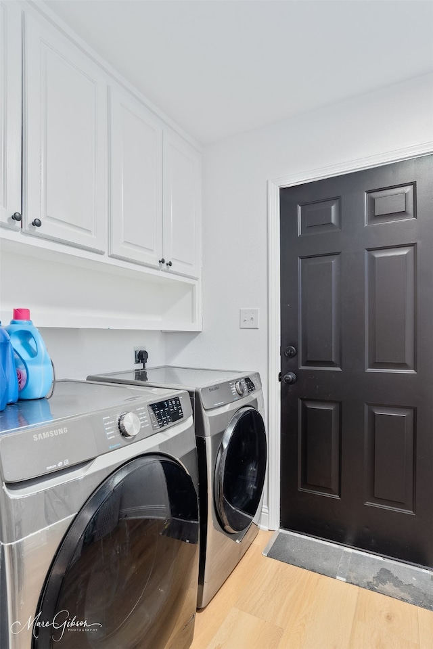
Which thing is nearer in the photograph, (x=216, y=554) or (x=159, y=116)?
(x=216, y=554)

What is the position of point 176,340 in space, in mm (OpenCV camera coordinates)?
(-281, 109, 2379)

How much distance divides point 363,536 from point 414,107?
2207mm

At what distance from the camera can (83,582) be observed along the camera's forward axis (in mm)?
792

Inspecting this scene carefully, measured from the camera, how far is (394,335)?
174cm

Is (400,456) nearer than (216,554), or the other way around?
(216,554)

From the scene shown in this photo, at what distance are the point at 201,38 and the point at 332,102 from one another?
2.68 ft

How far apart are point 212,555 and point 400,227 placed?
5.75 feet

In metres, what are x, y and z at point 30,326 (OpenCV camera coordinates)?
(-0.62, 0.01, 1.14)

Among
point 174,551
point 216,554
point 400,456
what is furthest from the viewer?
point 400,456

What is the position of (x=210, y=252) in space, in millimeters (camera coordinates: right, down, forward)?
(-43, -474, 2254)

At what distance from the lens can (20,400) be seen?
1.10 m

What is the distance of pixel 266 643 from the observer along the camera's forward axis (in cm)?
129

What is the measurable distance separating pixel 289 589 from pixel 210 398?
3.17 ft

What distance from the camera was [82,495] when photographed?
806mm

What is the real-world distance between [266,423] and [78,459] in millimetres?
1389

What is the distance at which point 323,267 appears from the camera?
1905mm

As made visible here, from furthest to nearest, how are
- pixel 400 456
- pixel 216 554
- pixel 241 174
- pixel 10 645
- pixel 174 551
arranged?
pixel 241 174
pixel 400 456
pixel 216 554
pixel 174 551
pixel 10 645

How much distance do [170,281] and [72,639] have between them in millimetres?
1672

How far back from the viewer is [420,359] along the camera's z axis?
5.52 feet

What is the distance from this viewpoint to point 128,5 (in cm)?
131

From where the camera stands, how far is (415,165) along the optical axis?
5.55ft

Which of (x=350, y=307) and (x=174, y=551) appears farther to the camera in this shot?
(x=350, y=307)
